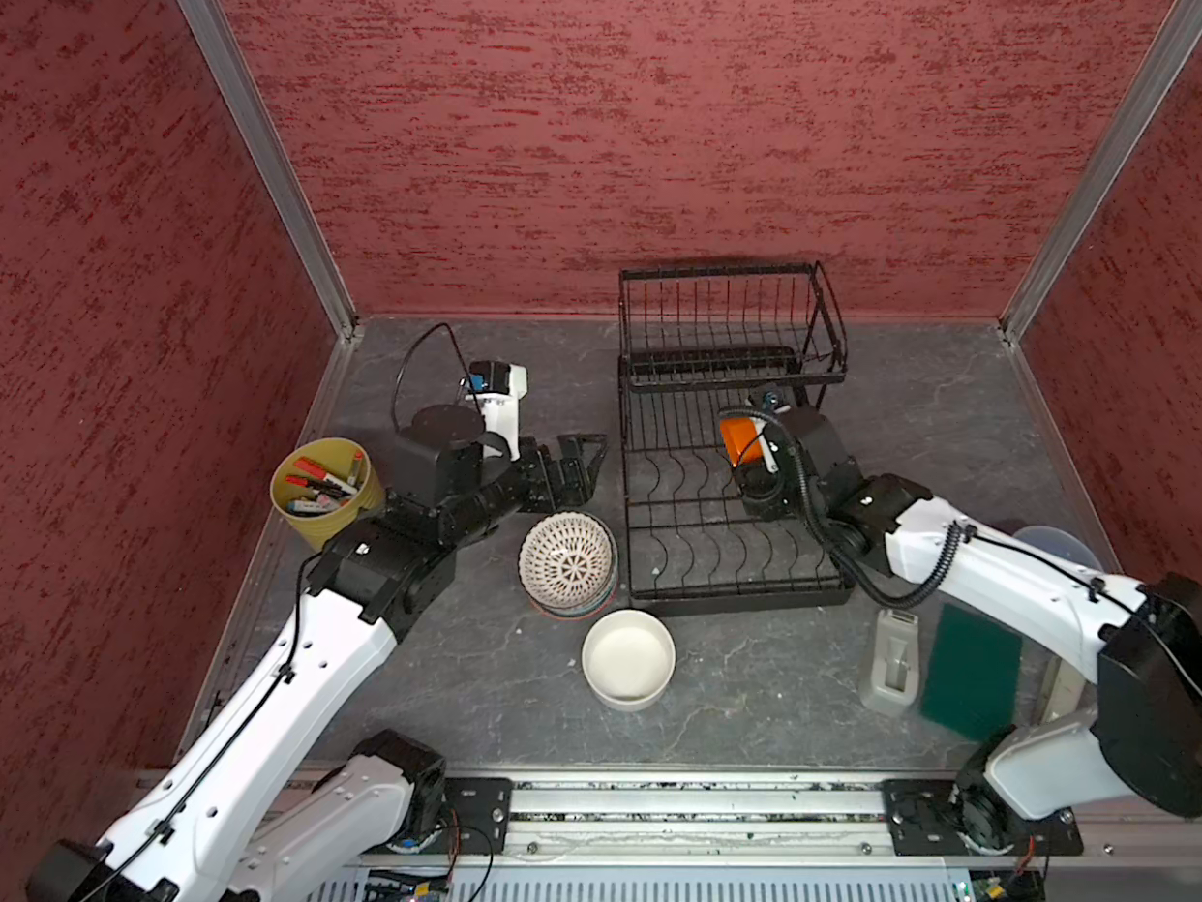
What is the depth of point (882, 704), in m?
0.807
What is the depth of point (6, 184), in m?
0.614
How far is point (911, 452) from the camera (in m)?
1.072
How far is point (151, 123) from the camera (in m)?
0.790
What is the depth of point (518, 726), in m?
0.818
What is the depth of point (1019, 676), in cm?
85.2
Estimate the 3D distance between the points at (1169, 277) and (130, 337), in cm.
125.3
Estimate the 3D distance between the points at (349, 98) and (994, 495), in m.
1.069
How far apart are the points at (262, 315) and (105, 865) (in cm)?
78.4
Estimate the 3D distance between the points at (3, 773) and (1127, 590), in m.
0.917
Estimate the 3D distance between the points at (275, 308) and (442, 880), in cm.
79.2
